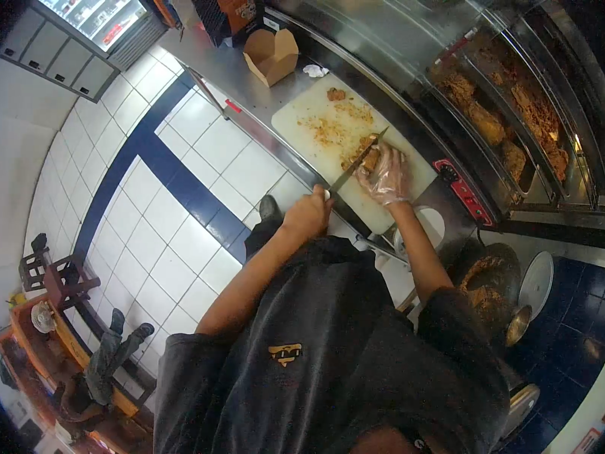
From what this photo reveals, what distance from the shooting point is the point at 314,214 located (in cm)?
44.0

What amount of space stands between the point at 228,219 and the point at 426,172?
3.759 feet

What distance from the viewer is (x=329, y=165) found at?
531 millimetres

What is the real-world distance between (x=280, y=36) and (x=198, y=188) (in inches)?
43.46

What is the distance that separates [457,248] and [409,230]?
28.4 cm

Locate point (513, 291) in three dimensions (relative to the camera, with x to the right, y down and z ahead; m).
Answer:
(0.710, 0.224, 0.523)

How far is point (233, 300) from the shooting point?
343 mm

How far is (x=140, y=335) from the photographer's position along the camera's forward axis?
4.538 feet

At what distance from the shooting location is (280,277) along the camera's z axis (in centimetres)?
38.4

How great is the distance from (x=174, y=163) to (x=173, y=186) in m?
0.15

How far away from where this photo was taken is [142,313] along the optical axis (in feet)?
4.61

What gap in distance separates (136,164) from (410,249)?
1694 millimetres

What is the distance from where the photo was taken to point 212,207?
53.39 inches

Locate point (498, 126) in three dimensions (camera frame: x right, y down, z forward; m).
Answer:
(0.393, -0.203, 0.312)

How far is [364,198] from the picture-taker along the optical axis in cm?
53.7

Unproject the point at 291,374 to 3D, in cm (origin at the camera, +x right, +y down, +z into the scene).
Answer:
(-1.3, 15.4, 20.9)

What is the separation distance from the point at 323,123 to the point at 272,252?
0.34m

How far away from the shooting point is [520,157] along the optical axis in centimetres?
31.7
